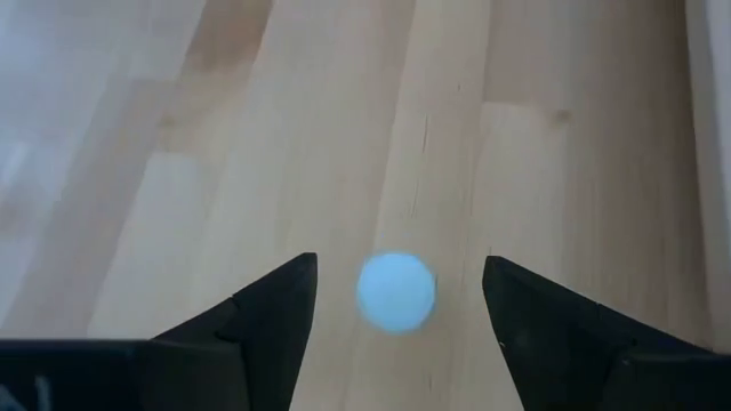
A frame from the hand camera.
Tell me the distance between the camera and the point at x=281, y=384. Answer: 7.5 centimetres
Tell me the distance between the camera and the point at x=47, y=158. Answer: 22.7 centimetres
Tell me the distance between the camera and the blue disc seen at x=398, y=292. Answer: 12.1 centimetres
